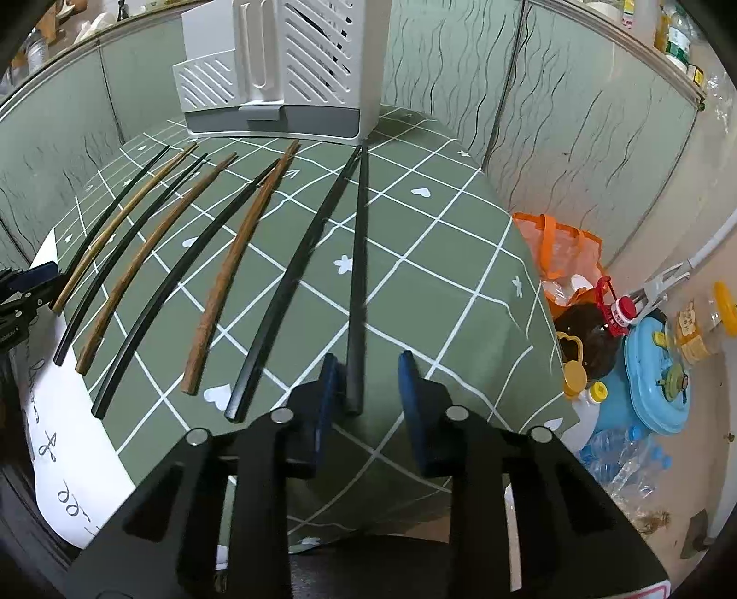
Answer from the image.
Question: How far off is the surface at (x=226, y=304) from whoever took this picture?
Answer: The depth of the surface at (x=226, y=304) is 0.146 m.

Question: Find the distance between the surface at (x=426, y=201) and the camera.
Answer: From where the picture was taken, the surface at (x=426, y=201) is about 0.207 m away.

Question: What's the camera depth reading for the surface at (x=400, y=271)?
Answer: Measured from the camera, the surface at (x=400, y=271) is 0.164 m away.

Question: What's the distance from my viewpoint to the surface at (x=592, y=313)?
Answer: Relative to the camera, the surface at (x=592, y=313) sits at a depth of 0.363 m.

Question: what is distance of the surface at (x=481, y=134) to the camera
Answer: The estimated depth of the surface at (x=481, y=134) from the camera is 0.543 m.

